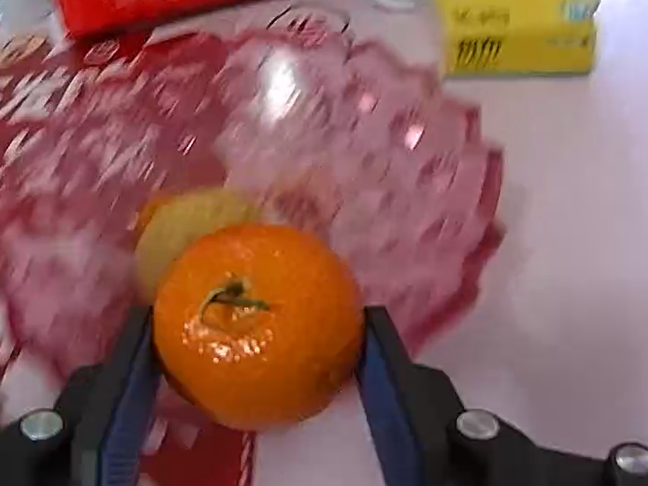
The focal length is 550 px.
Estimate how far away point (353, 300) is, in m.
0.108
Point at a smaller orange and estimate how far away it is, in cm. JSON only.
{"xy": [257, 310], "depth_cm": 9.9}
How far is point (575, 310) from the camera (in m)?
0.264
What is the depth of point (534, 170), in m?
0.341
